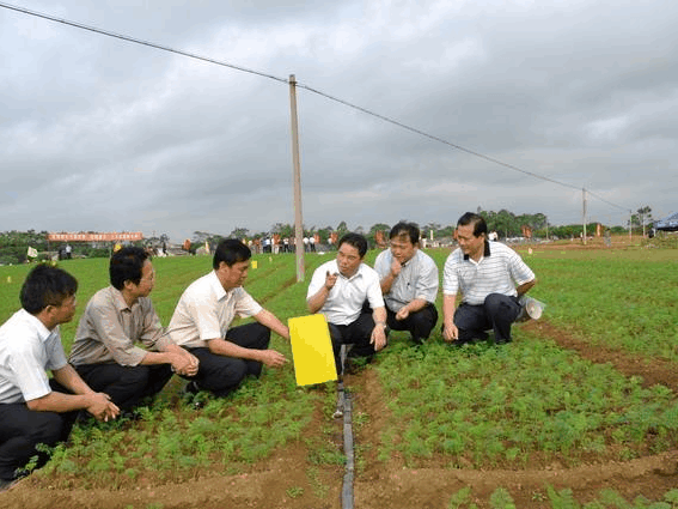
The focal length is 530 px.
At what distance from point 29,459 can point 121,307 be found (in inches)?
46.8

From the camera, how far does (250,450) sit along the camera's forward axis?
330cm

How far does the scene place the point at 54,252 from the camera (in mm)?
50764

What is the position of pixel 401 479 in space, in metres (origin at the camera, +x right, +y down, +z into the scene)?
(0.35, 1.27, 3.00)

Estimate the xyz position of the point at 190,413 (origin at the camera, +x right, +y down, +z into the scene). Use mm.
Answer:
(-1177, 1262, 4175)

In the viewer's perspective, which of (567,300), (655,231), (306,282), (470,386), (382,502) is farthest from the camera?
(655,231)

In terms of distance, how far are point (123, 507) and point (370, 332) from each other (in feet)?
9.61

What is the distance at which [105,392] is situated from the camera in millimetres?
3978

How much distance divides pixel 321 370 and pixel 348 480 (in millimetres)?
1600

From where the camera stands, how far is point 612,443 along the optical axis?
3293 mm

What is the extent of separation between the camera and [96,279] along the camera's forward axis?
2117cm

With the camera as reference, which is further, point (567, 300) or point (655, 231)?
point (655, 231)

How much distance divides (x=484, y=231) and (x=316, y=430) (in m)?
2.65

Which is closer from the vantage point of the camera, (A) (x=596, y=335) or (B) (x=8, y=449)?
(B) (x=8, y=449)

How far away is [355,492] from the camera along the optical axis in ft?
9.62

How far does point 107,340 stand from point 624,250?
3209 centimetres

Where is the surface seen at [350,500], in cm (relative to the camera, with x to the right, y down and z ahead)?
(6, 131, 285)

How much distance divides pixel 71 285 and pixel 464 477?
2646mm

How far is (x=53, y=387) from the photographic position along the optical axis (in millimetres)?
3792

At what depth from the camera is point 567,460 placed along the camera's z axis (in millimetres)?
3121

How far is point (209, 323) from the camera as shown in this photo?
14.2 ft

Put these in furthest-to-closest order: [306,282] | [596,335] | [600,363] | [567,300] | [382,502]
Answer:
1. [306,282]
2. [567,300]
3. [596,335]
4. [600,363]
5. [382,502]

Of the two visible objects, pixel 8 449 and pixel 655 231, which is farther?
pixel 655 231
